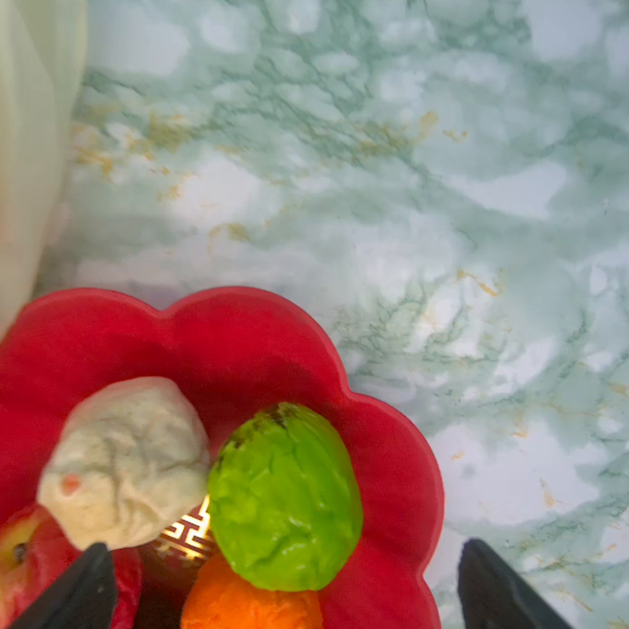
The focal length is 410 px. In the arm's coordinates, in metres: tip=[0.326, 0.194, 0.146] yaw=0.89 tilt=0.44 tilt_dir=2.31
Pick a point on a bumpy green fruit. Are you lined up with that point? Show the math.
Bumpy green fruit: pixel (285, 501)
Where the gripper would land: (264, 465)
Error right in the picture ≈ 0.007 m
Error up in the picture ≈ -0.011 m
Picture right, in the arm's axes = (cos(yaw), sin(yaw)) = (cos(0.89), sin(0.89)) = (0.629, 0.777)
Picture up, in the arm's axes = (-sin(yaw), cos(yaw)) = (-0.777, 0.629)
Move = error right × picture right + error up × picture up = 0.007 × (0.629, 0.777) + (-0.011) × (-0.777, 0.629) = (0.013, -0.001) m
Goal = tip + move = (0.326, 0.194) + (0.013, -0.001) = (0.339, 0.193) m
Length of the move = √(0.013² + (-0.001)²) = 0.013 m
Lined up (within 0.02 m)? 0.013 < 0.02, so yes
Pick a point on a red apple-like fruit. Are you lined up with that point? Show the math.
Red apple-like fruit: pixel (25, 555)
Where the gripper would land: (264, 465)
Error right in the picture ≈ -0.096 m
Error up in the picture ≈ -0.038 m
Picture right, in the arm's axes = (cos(yaw), sin(yaw)) = (cos(0.89), sin(0.89)) = (0.629, 0.777)
Picture up, in the arm's axes = (-sin(yaw), cos(yaw)) = (-0.777, 0.629)
Move = error right × picture right + error up × picture up = -0.096 × (0.629, 0.777) + (-0.038) × (-0.777, 0.629) = (-0.031, -0.098) m
Goal = tip + move = (0.326, 0.194) + (-0.031, -0.098) = (0.295, 0.096) m
Length of the move = √((-0.031)² + (-0.098)²) = 0.103 m
Lined up (within 0.02 m)? 0.103 ≥ 0.02, so no
